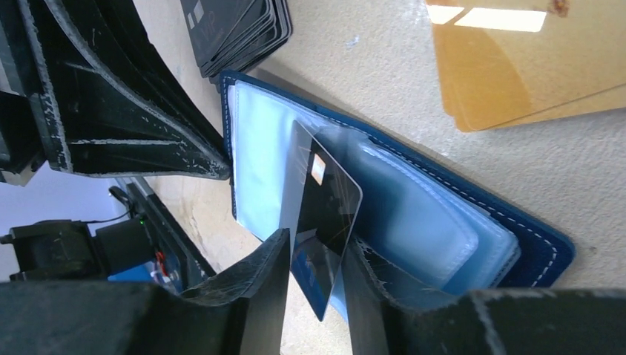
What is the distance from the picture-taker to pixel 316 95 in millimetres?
148

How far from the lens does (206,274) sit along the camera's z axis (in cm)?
34.1

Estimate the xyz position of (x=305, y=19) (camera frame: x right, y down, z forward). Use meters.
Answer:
(-0.003, -0.069, 0.141)

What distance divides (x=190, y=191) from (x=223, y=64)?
162 mm

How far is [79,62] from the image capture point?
13.5 centimetres

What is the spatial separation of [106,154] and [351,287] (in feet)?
0.48

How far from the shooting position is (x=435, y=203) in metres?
0.10

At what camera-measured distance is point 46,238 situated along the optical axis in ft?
1.15

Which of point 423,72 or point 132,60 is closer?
point 423,72

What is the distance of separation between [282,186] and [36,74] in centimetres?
10.8

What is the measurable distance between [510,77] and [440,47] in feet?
0.07

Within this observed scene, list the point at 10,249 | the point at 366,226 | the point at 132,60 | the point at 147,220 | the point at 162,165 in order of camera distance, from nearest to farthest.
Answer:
the point at 366,226
the point at 132,60
the point at 162,165
the point at 10,249
the point at 147,220

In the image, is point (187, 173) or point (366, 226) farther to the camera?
point (187, 173)

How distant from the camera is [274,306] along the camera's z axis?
0.10 metres

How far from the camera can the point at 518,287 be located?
0.09 metres

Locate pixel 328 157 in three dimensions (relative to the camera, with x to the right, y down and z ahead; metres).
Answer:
(0.006, -0.008, 0.126)

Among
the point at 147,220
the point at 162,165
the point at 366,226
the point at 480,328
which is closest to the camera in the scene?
the point at 480,328

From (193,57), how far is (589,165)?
0.23 m

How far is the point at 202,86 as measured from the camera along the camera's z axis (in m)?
0.23

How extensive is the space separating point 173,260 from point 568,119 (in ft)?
1.32

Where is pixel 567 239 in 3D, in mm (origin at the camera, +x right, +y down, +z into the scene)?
(69, 17, 85)

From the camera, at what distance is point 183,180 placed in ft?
1.06

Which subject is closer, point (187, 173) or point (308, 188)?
point (308, 188)
